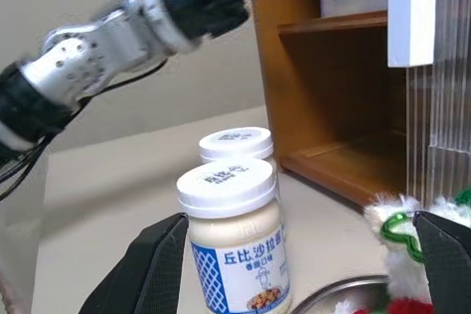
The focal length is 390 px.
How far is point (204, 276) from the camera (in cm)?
23.8
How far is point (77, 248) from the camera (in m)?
0.37
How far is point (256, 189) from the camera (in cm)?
21.8
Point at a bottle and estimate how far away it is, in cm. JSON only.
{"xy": [230, 204], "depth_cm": 21.4}
